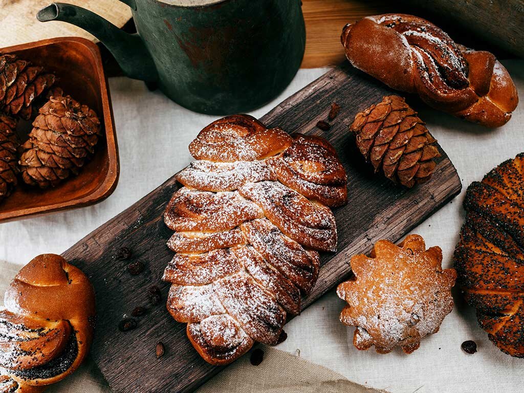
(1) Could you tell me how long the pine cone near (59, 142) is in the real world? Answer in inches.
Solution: 2.7 inches.
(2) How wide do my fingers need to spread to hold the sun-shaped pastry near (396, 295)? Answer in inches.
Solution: 3.5 inches.
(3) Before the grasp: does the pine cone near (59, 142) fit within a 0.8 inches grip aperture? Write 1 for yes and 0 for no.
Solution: 0
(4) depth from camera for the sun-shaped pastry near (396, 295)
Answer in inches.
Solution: 22.0 inches.
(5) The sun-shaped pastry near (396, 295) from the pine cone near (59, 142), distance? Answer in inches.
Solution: 10.3 inches.
